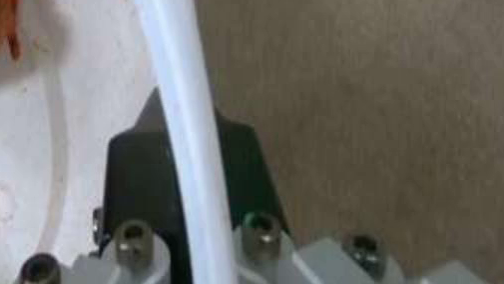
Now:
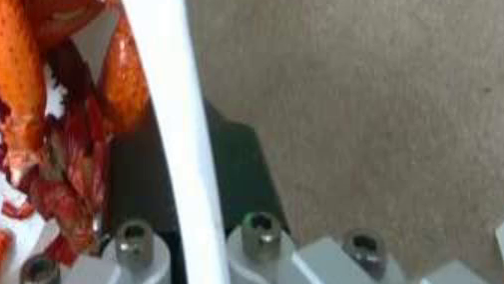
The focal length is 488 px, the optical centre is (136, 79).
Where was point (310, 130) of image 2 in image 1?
[351, 155]
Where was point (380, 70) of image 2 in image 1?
[420, 86]
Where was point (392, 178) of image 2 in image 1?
[440, 195]
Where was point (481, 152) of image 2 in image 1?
out of view
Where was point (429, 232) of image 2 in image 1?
[483, 248]
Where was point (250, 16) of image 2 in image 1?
[280, 45]
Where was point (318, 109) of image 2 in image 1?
[358, 132]
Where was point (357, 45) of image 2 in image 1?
[394, 64]
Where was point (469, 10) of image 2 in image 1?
out of view
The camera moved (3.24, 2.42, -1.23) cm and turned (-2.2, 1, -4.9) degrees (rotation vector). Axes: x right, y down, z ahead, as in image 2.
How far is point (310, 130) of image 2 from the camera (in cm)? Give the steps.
In image 1: (351, 155)
Lens distortion: small, but non-square pixels can throw off triangulation
Estimated depth ≈ 75.2 cm
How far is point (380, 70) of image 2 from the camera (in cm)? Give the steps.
In image 1: (420, 86)
Lens distortion: small
With the camera's turn undone = (420, 86) rotated by (2.2, -1, 4.9) degrees = (408, 91)
Disparity in x = 408 - 380 = 28 px
Pixels from centre = 408 - 136 = 272 px
Depth = (focal length × move right - pixels from centre × move ahead) / disparity = (488 × 3.24 - 272 × (-1.23)) / 28 = (1581.12 - (-334.56)) / 28 = 1915.68 / 28 = 68.4 cm
